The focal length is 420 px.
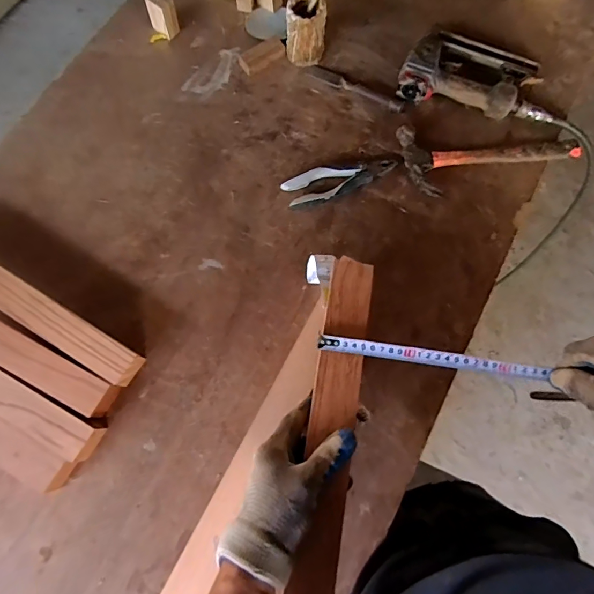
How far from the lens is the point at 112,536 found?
1.811ft

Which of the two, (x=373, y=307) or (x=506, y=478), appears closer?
(x=373, y=307)

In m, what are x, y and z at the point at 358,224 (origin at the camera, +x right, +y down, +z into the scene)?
(0.101, -0.118, 0.690)

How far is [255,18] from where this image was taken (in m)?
0.778

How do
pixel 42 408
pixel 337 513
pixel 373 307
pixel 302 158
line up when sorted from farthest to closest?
1. pixel 302 158
2. pixel 373 307
3. pixel 42 408
4. pixel 337 513

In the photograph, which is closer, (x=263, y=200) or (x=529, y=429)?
(x=263, y=200)

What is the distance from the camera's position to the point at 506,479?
1258 millimetres

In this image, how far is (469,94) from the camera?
2.311 feet

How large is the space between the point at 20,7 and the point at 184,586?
7.126 ft

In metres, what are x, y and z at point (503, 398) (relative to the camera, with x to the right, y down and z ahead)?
(0.646, 0.319, 1.322)

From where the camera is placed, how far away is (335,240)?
0.680 meters

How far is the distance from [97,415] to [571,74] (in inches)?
37.81

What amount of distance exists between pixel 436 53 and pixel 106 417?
0.786 metres

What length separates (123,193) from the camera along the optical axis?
2.243 ft

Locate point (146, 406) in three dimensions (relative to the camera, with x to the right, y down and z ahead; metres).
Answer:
(-0.212, 0.154, 0.594)

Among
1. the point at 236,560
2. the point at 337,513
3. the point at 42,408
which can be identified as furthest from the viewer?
the point at 42,408

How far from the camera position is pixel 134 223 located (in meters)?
0.674

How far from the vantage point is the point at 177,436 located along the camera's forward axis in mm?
583

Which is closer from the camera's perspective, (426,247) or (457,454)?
(426,247)

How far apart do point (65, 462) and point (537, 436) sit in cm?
128.7

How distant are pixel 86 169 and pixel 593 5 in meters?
0.973

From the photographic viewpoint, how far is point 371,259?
67.2 centimetres

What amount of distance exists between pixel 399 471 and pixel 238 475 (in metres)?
0.227
